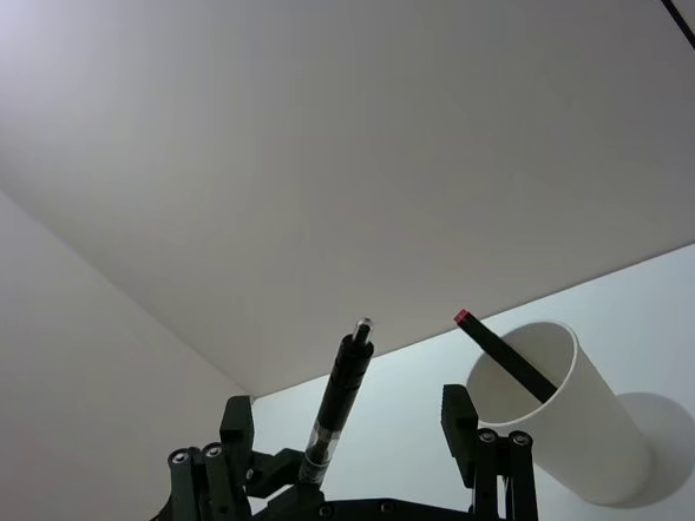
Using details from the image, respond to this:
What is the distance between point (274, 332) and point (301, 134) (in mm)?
398

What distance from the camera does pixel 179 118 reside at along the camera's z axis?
0.569 metres

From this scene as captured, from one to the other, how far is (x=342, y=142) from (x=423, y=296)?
0.236 metres

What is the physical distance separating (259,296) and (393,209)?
12.51 inches

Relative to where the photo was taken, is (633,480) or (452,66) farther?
(452,66)

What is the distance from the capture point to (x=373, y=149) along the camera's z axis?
49.6 centimetres

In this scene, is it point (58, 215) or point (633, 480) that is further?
point (58, 215)

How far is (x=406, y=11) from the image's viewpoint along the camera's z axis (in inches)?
15.64

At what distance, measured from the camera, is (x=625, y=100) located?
1.252ft

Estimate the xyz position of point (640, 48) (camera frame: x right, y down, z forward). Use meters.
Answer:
(0.223, -0.162, 0.356)

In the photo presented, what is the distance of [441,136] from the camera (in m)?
0.459

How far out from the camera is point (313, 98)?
483 millimetres

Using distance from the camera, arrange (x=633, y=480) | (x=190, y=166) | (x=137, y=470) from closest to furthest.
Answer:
(x=633, y=480) → (x=190, y=166) → (x=137, y=470)

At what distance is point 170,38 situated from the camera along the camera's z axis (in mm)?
501

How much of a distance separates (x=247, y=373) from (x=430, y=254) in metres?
0.521

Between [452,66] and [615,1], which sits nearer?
[615,1]

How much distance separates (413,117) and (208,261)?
433 millimetres

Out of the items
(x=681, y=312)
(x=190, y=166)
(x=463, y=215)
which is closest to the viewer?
(x=681, y=312)

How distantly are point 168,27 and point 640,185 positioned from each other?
498 millimetres

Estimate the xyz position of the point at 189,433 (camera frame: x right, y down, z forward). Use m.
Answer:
(-0.302, 0.330, 0.872)

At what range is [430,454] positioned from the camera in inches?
19.60

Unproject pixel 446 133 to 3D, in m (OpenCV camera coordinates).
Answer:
(0.097, -0.124, 0.456)

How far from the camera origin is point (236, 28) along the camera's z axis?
46.7cm
